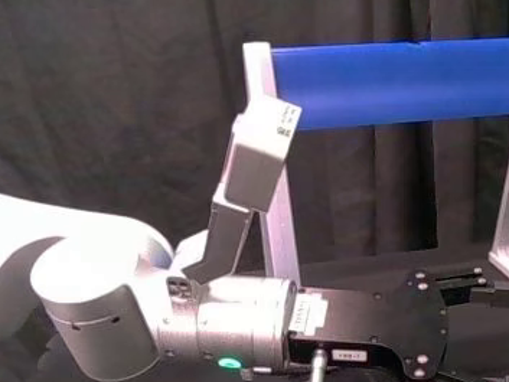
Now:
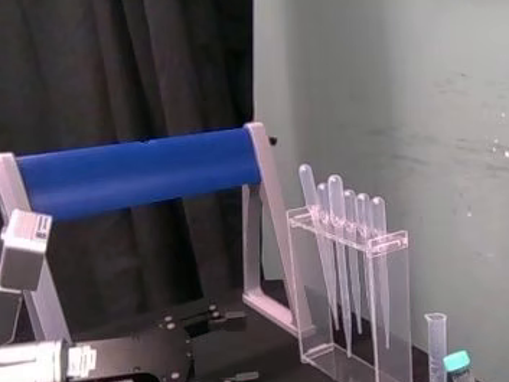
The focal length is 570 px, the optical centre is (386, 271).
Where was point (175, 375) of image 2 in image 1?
[422, 359]
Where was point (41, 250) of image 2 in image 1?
[280, 155]
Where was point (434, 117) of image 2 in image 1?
out of view
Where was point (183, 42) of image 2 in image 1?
out of view
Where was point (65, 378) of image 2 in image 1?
[287, 332]
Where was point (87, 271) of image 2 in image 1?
[323, 198]
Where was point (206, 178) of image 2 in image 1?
[483, 98]
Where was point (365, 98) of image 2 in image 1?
out of view
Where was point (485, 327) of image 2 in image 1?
out of view
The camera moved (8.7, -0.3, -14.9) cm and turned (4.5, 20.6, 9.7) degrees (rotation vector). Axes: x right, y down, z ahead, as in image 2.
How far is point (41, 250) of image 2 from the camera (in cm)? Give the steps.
Same point in image 1: (280, 155)
Lens distortion: small
Corrected for the turn = (280, 155) rotated by (-4.5, -20.6, -9.7) degrees = (28, 228)
Parallax in y = 228 - 250 = -22 px
Pixels from centre = 228 - 271 = -43 px
Depth = (focal length · move down - pixels from centre · move ahead) / parallax = (570 · (-0.3) - (-43) · (-14.9)) / (-22) = (-171 - 640.7) / (-22) = -811.7 / (-22) = 36.9 cm
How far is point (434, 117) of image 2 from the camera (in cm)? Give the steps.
Same point in image 1: out of view, so can't triangulate
Depth ≈ 96.6 cm
